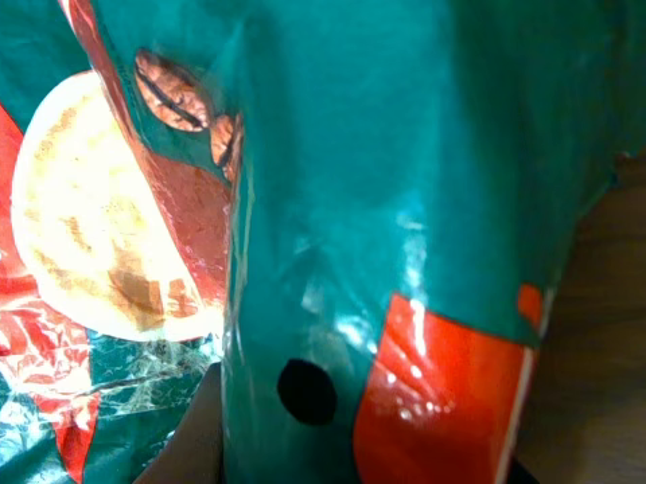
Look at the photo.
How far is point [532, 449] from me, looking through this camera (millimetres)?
I'd estimate 102 mm.
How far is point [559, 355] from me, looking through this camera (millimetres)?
I'd estimate 100 mm.
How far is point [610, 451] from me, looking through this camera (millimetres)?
I'd estimate 95 mm.
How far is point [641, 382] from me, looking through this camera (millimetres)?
I'd estimate 92 mm.
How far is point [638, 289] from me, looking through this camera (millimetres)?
I'd estimate 93 mm.
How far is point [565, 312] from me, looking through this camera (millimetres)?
I'd estimate 99 mm.
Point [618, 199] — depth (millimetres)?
Somewhere near 95 mm.
